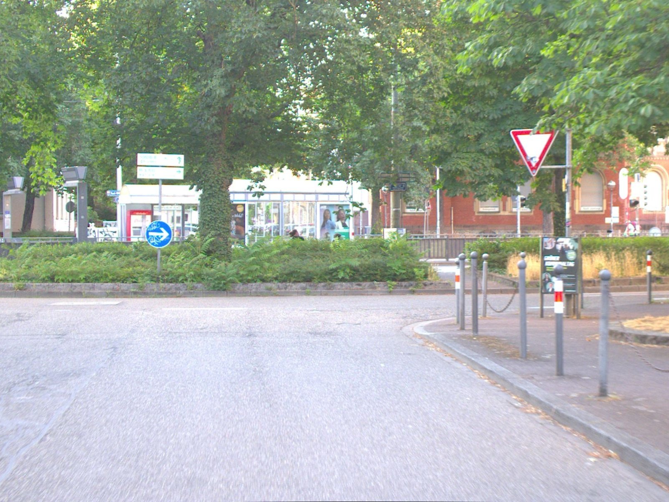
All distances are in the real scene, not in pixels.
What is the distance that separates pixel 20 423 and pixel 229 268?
20470 mm

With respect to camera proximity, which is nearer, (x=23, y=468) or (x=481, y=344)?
(x=23, y=468)

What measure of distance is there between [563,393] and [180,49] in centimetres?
2428

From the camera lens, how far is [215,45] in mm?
33676

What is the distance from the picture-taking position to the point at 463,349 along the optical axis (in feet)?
54.5

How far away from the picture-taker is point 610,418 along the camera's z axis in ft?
34.7

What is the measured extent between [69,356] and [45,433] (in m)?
5.58

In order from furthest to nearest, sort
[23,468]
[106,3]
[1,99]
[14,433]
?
1. [106,3]
2. [1,99]
3. [14,433]
4. [23,468]

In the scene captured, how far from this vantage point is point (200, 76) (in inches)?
1495

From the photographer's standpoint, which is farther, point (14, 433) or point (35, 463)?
point (14, 433)

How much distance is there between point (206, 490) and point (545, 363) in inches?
275

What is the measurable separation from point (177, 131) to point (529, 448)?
25.1 m

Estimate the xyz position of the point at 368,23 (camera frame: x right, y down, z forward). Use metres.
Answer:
(0.69, -4.63, 29.33)

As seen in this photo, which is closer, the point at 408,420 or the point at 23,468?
the point at 23,468

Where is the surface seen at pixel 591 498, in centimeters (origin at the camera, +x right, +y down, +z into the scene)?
(144, 138, 803)

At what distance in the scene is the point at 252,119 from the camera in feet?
114

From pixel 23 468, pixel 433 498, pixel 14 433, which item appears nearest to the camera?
pixel 433 498

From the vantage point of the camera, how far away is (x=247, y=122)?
34266mm

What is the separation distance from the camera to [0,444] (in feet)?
31.7

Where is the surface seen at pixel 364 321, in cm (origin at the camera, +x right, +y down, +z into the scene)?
(44, 104, 2108)

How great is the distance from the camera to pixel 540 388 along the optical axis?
12620 millimetres

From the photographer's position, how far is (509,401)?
12.3 metres

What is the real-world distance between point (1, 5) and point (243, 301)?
10.7 meters
